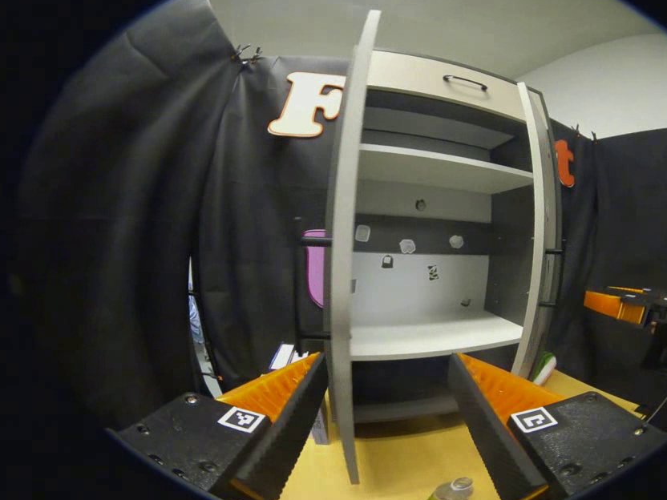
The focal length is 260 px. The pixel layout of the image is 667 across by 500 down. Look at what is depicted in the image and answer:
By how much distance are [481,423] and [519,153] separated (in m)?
0.741

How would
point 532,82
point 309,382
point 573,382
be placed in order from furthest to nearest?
point 532,82
point 573,382
point 309,382

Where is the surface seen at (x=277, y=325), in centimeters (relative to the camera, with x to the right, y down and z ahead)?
(-18.7, 27.2, 78.2)

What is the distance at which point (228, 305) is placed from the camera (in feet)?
2.405

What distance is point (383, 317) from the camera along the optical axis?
66.4 cm

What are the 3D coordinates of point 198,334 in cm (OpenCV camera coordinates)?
(-44.7, 29.9, 70.1)

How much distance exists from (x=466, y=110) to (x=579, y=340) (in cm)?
132.7

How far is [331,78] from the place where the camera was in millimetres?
700

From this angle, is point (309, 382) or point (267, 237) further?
point (267, 237)

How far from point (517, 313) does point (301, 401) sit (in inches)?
25.85

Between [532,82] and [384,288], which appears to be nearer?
[384,288]

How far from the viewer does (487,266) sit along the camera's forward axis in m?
0.698

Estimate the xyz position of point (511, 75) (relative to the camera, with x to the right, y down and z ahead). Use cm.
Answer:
(143.1, -177.2, 131.9)

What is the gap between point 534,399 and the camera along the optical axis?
6.6cm

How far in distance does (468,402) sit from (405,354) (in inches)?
14.75

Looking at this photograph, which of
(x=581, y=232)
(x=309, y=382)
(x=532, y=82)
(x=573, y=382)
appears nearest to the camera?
(x=309, y=382)

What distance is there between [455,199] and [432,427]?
75.3cm

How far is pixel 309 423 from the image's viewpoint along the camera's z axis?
0.328 feet

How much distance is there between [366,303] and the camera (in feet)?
2.236

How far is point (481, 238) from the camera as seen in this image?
0.690 meters

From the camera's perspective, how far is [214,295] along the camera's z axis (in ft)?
2.334

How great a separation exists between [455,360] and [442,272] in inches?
24.18

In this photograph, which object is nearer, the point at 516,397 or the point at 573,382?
the point at 516,397
